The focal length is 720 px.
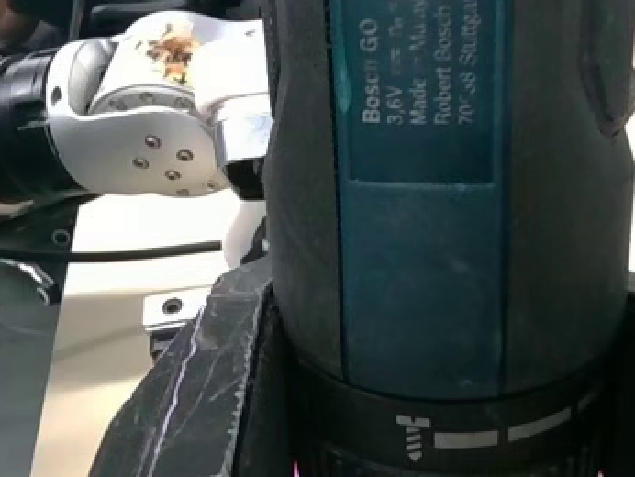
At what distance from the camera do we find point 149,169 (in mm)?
265

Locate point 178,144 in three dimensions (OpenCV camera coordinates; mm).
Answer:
(-47, -33, 255)

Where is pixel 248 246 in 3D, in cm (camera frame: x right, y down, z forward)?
(-2.2, 0.2, 24.0)

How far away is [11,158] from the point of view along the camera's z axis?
270 mm

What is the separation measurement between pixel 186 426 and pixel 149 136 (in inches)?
8.11

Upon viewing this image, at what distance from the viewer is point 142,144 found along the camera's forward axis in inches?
10.10

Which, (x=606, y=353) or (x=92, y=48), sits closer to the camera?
(x=606, y=353)

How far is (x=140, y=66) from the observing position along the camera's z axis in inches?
9.95

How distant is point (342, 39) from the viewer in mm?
61

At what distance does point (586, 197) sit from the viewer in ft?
0.206

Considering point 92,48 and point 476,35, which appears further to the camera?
point 92,48

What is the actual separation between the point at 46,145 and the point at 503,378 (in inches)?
9.18

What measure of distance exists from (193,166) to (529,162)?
0.212 metres

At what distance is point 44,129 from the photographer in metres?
0.261

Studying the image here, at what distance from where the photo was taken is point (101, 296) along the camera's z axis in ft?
1.215

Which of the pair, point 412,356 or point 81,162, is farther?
point 81,162

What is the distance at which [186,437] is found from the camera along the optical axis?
2.44 inches

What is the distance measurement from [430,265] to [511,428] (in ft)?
0.061

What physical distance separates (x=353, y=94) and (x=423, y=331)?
0.073 feet

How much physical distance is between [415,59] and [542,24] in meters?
0.011

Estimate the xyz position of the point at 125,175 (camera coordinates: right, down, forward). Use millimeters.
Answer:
(-69, -23, 269)
